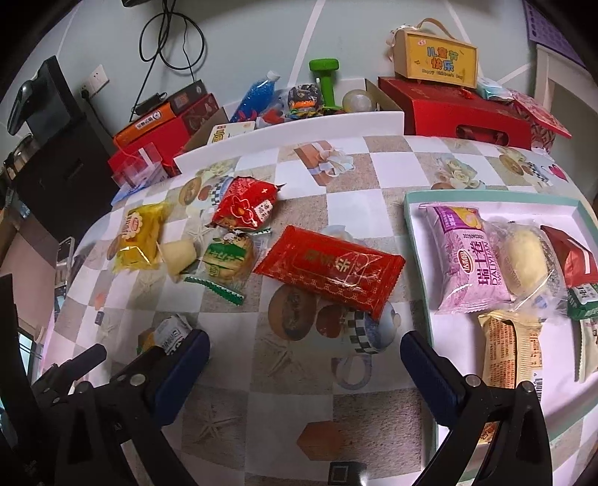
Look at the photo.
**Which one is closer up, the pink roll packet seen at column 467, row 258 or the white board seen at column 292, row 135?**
The pink roll packet.

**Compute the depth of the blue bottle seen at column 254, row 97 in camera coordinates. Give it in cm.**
About 44.4 centimeters.

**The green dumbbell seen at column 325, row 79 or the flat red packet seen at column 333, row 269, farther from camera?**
The green dumbbell.

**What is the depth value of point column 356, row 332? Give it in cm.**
About 15.9 centimeters.

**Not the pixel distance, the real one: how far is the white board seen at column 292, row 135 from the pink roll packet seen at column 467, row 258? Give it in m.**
About 0.298 meters.

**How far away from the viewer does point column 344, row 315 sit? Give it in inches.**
About 6.6 inches.

